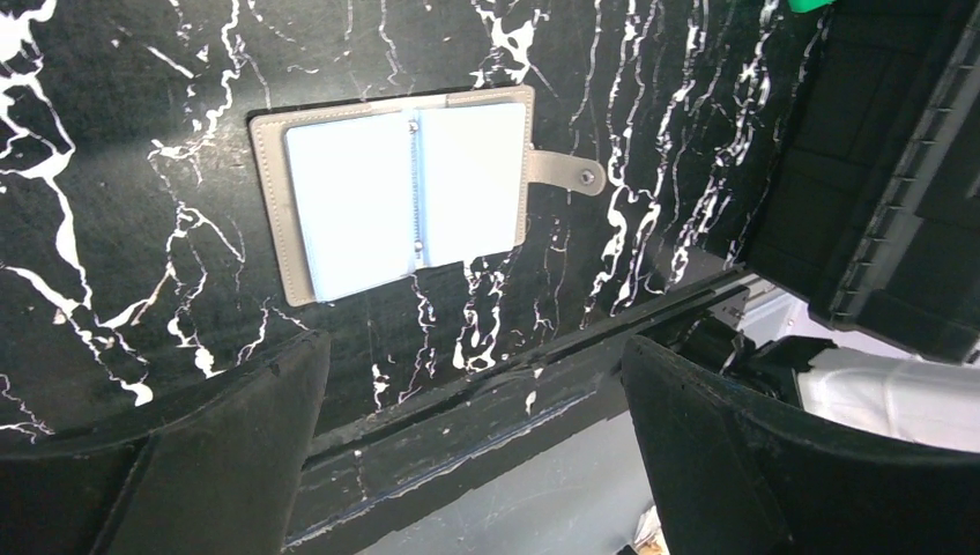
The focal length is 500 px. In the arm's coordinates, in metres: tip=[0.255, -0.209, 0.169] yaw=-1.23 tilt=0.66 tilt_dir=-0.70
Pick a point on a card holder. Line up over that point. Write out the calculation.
Card holder: at (396, 176)
Where the gripper would land: (321, 194)
Gap right in the image ≈ 0.042 m
Gap up in the image ≈ 0.000 m
Image right, in the arm's axes = (cos(yaw), sin(yaw)) = (cos(-1.23), sin(-1.23)) = (0.334, -0.942)
Image up, in the arm's axes = (-sin(yaw), cos(yaw)) = (0.942, 0.334)
Move = gap right × image right + gap up × image up = 0.042 × (0.334, -0.942) + 0.000 × (0.942, 0.334) = (0.014, -0.040) m
Target = tip + move = (0.255, -0.209) + (0.014, -0.040) = (0.269, -0.249) m
Distance to move = √(0.014² + (-0.040)²) = 0.042 m
Lined up before the move (within 0.02 m)? 0.042 ≥ 0.02, so no
